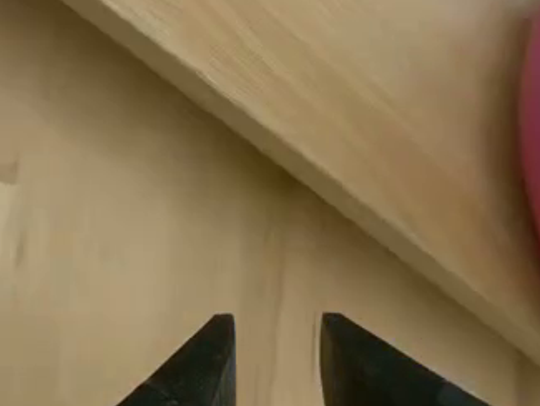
- From the camera's point of view, is pixel (x=432, y=102) or pixel (x=25, y=318) farther away? Format: JSON
- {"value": "pixel (x=432, y=102)"}
- How distant is pixel (x=25, y=318) from pixel (x=248, y=94) (m)? Format: JSON
- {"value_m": 0.090}
- Where along the depth axis is pixel (x=153, y=185), counting from the camera (m)? Format: JSON
- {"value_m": 0.177}
- What's the range from the camera to pixel (x=326, y=247) (m)? Format: JSON
- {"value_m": 0.200}
- Quick one: depth of pixel (x=168, y=89) (m)? Format: JSON
- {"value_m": 0.189}
- Depth estimate for pixel (x=248, y=94), please. Answer in m. Format: JSON
- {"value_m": 0.149}
- what is distance of pixel (x=97, y=395) to the camera
Answer in m. Format: JSON
- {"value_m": 0.152}
